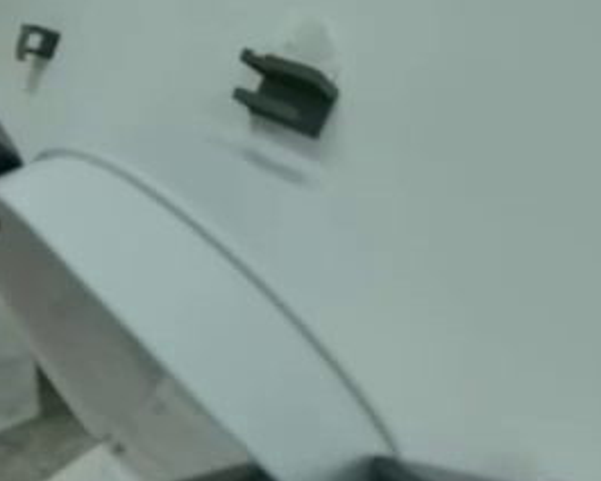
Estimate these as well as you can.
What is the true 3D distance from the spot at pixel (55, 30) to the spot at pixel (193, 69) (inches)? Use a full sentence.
From the spot at pixel (55, 30) to the spot at pixel (193, 69) it is 32.9 in.

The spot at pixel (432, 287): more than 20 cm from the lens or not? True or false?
true

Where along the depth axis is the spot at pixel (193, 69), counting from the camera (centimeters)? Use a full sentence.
Measured from the camera, the spot at pixel (193, 69) is 76.3 cm away.

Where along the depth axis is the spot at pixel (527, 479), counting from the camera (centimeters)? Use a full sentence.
From the lens, the spot at pixel (527, 479) is about 46.0 cm away.

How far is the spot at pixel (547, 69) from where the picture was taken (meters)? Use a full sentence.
The distance from the camera to the spot at pixel (547, 69) is 0.463 m.

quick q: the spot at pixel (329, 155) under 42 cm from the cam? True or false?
false

